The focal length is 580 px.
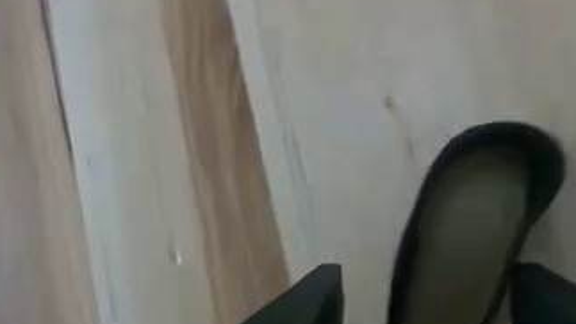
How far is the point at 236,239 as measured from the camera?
0.131 meters

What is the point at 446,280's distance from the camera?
0.103 metres

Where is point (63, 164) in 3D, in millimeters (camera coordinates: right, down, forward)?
(-52, 1, 145)

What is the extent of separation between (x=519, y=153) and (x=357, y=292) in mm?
44

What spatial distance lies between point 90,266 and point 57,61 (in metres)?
0.051

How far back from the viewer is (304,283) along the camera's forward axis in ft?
0.309

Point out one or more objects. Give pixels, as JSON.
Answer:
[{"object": "thick black rubber band", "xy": [466, 257]}]

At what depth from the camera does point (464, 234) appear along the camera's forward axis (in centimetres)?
10.4

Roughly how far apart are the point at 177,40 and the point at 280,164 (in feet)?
0.133

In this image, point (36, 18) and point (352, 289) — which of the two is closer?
point (352, 289)

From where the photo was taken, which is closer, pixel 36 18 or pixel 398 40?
pixel 398 40

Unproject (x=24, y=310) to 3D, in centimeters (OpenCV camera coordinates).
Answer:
(-5.9, 3.4, 14.0)

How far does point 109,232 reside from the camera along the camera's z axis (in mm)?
138

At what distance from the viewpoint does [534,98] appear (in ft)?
0.395

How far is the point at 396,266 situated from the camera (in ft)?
0.353

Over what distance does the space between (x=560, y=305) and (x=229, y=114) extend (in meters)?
0.085

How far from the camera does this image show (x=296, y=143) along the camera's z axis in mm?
132
